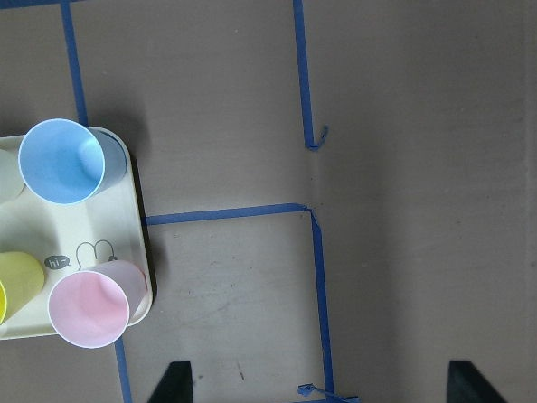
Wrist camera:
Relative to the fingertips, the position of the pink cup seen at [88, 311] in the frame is higher.
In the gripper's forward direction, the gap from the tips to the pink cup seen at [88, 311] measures 265 mm.
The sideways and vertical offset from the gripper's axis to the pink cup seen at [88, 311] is 225 mm to the left and 69 mm down.
